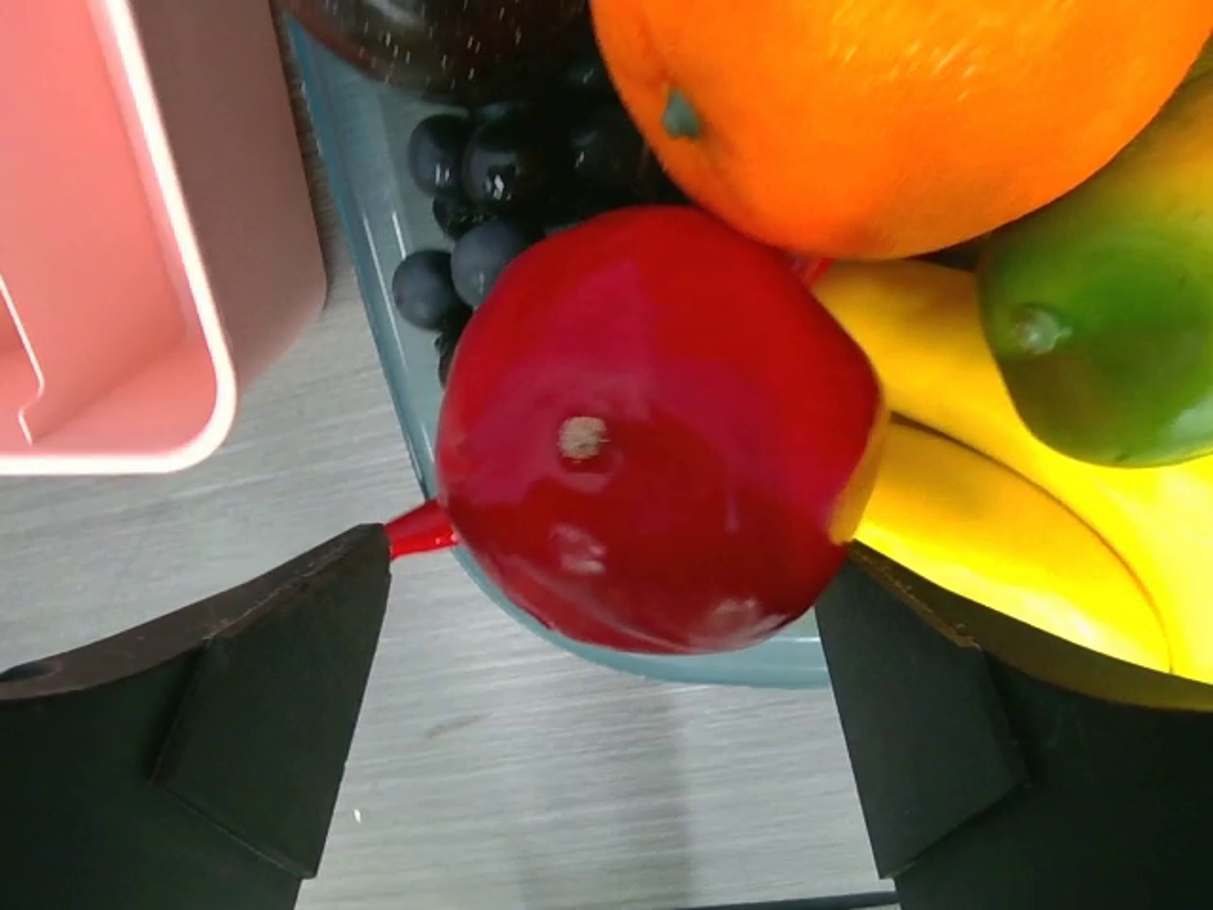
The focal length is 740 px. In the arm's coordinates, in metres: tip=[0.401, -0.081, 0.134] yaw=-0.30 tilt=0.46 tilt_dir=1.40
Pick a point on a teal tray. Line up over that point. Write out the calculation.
Teal tray: at (364, 122)
Going straight down, the gripper lands at: (623, 368)
Offset right in the picture ≈ -0.052 m
Offset up in the picture ≈ 0.077 m
Picture right, in the arm's axes = (cos(yaw), sin(yaw)) = (cos(-0.30), sin(-0.30)) = (0.955, -0.296)
Picture up, in the arm's axes = (-sin(yaw), cos(yaw)) = (0.296, 0.955)
Move = offset right * picture right + offset up * picture up = -0.052 * (0.955, -0.296) + 0.077 * (0.296, 0.955) = (-0.027, 0.089) m
Target = tip + move = (0.401, -0.081) + (-0.027, 0.089) = (0.374, 0.008) m
Distance to move = sqrt((-0.027)^2 + 0.089^2) = 0.093 m
Lined up before the move (within 0.02 m)? 0.093 >= 0.02, so no
